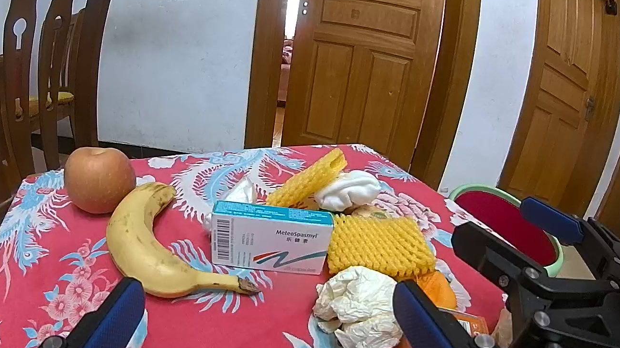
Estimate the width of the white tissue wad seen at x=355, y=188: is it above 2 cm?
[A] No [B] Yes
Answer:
B
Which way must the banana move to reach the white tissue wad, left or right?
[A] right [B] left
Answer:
A
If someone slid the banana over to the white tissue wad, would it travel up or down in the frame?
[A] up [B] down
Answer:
A
